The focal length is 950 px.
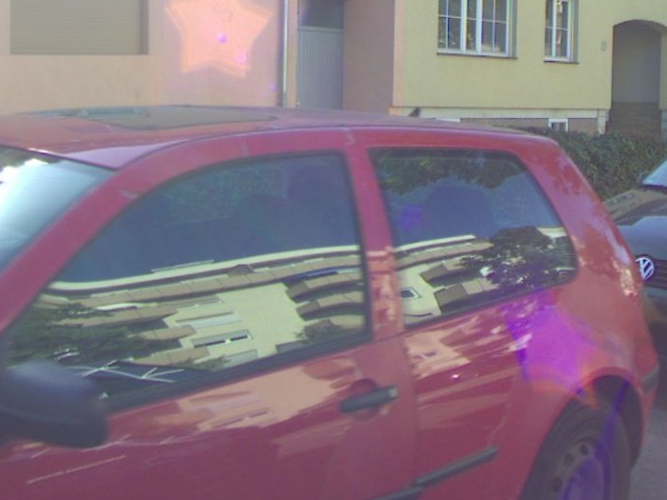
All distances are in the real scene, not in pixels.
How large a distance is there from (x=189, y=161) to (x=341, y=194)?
2062 mm

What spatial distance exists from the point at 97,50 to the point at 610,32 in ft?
45.5

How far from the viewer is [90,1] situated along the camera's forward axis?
14.0 meters

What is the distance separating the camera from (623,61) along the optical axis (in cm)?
2685

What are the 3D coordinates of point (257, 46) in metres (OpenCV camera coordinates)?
(-1.30, -3.32, 15.82)

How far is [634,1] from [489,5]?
5434 mm

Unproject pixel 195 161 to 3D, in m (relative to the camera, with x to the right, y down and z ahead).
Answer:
(-0.32, -0.19, 2.14)

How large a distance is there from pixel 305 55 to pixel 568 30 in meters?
7.39

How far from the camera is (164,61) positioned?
1467cm

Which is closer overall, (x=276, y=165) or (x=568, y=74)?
(x=276, y=165)

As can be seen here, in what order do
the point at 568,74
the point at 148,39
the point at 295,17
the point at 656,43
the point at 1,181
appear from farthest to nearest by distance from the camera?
1. the point at 656,43
2. the point at 568,74
3. the point at 295,17
4. the point at 148,39
5. the point at 1,181

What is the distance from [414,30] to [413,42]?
22cm

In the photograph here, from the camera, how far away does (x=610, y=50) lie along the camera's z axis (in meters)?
22.9

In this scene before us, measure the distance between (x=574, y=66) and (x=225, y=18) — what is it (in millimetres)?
10022

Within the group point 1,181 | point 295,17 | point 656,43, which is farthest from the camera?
point 656,43

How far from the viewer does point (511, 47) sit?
20.6m

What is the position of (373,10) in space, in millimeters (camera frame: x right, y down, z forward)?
(792, -4574, 18410)

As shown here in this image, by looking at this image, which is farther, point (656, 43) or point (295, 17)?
point (656, 43)

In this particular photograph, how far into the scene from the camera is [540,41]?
21048mm

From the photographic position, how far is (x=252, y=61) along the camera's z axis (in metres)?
15.8

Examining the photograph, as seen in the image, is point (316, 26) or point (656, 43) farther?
point (656, 43)

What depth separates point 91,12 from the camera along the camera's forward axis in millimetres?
13800

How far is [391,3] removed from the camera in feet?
59.2
